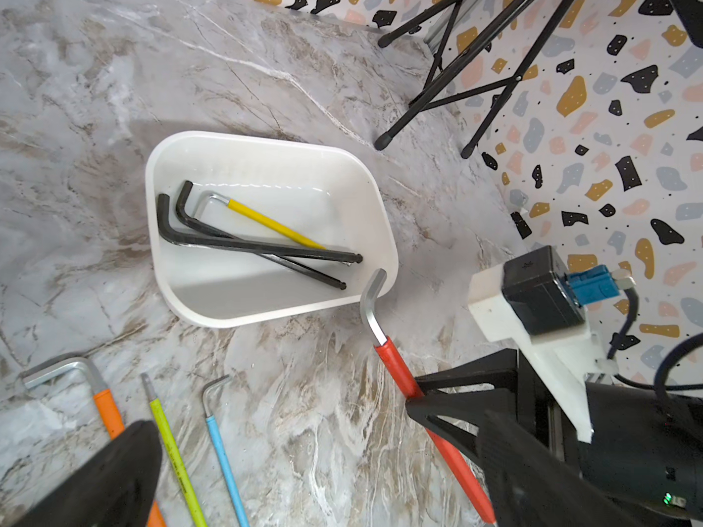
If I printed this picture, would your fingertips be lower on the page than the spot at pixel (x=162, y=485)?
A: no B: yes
A
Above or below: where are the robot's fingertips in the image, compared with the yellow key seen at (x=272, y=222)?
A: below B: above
A
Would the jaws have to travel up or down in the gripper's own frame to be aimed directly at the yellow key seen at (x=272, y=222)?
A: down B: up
A
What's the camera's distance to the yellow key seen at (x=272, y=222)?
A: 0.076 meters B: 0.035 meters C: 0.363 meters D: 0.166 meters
C
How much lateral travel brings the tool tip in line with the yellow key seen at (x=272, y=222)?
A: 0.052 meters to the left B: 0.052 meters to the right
A
